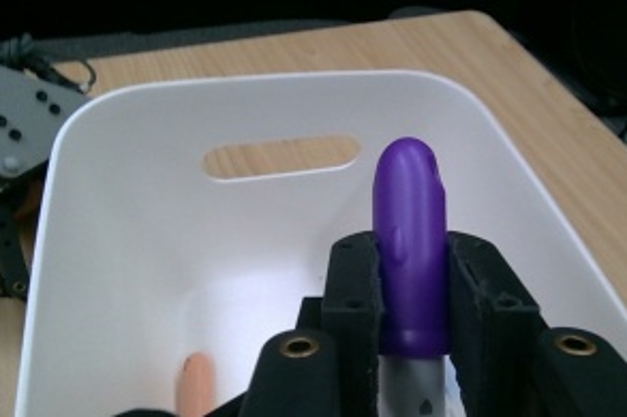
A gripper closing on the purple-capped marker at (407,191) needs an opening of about 14 mm.
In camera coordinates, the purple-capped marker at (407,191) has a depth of 102 mm.
